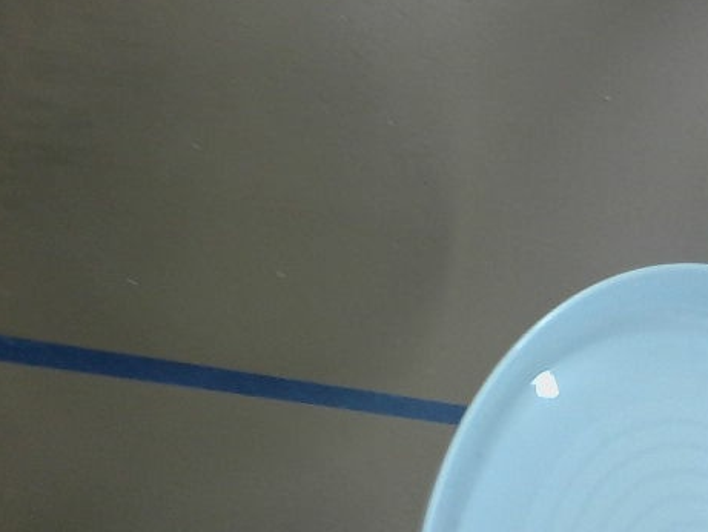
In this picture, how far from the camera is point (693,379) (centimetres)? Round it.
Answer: Estimated at 21 centimeters.
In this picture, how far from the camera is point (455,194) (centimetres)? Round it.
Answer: Estimated at 35 centimeters.
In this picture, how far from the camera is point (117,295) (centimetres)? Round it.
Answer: Estimated at 29 centimeters.
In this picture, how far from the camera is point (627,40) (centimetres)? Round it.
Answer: Estimated at 40 centimeters.
